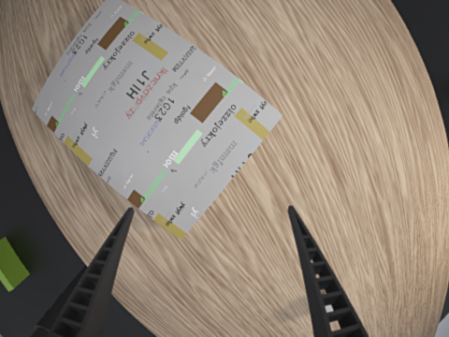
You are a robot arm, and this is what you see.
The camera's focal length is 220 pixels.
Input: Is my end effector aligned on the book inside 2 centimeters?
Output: no
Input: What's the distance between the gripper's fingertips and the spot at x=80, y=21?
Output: 25.5 centimeters
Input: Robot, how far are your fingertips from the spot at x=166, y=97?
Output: 10.3 centimeters
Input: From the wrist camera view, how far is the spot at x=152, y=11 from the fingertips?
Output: 20.9 centimeters
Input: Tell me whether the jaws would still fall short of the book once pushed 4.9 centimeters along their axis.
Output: yes
